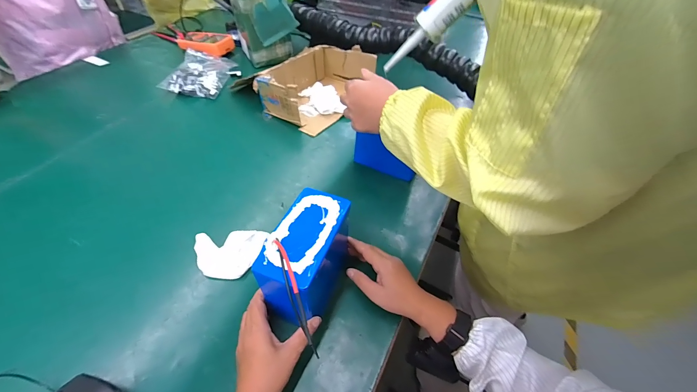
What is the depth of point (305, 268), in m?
0.373
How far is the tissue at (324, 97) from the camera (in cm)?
82.8
